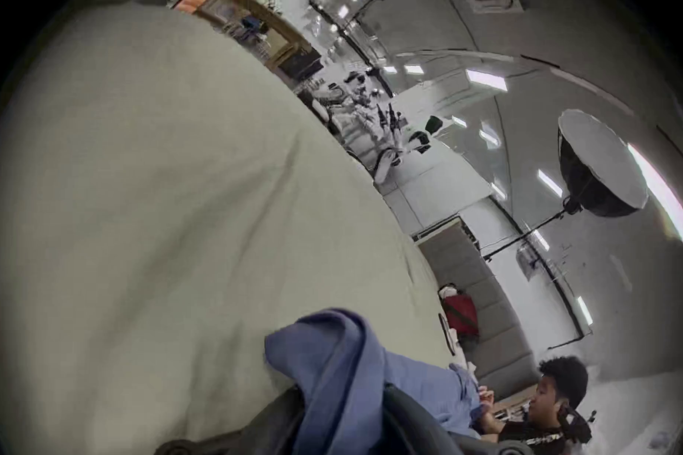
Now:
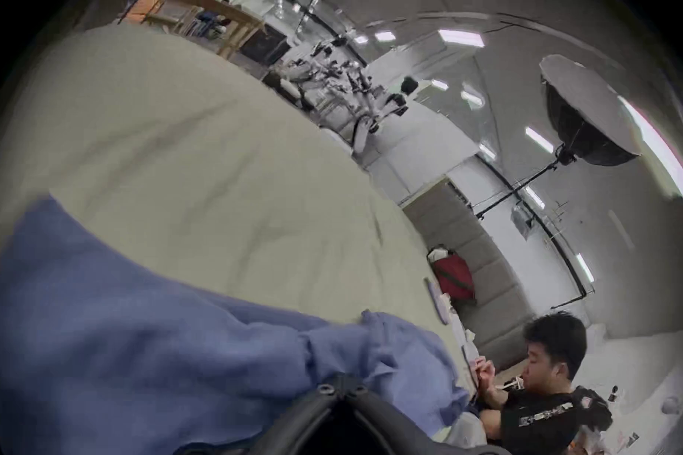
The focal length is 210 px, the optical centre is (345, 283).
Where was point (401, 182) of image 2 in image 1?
[415, 217]
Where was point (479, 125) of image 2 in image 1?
[493, 166]
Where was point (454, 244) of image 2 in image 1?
[463, 283]
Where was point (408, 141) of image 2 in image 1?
[426, 177]
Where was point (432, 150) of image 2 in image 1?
[448, 189]
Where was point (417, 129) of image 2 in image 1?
[436, 166]
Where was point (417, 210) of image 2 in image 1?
[431, 248]
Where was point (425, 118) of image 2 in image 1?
[444, 157]
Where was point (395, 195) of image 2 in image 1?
[409, 228]
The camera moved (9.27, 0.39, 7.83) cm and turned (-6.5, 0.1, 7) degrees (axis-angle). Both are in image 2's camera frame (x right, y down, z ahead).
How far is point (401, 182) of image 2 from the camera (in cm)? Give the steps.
Same point in image 1: (415, 217)
Lens distortion: too large to triangulate
Depth by eye ≈ 272.5 cm
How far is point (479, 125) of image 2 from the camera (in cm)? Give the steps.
Same point in image 1: (493, 166)
Lens distortion: too large to triangulate
Depth by eye ≈ 552.6 cm
